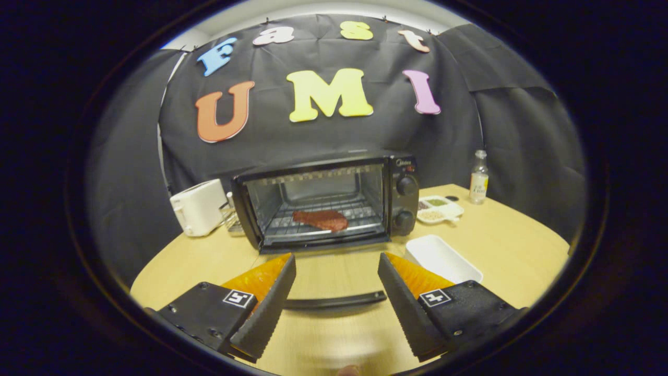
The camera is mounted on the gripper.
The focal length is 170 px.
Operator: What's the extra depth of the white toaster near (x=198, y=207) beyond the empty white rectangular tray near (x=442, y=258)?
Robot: Something like 141 mm.
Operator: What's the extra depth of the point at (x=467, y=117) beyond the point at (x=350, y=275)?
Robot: Something like 394 mm.
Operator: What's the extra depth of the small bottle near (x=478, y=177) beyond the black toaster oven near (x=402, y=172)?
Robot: Something like 122 mm.
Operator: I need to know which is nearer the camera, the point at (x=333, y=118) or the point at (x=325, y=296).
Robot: The point at (x=325, y=296).
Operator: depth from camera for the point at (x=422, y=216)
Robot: Roughly 387 mm.
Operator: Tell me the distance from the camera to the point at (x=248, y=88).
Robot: The camera is 503 mm from the point at (x=248, y=88).
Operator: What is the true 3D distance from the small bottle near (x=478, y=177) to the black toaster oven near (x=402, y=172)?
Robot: Close to 358 mm.
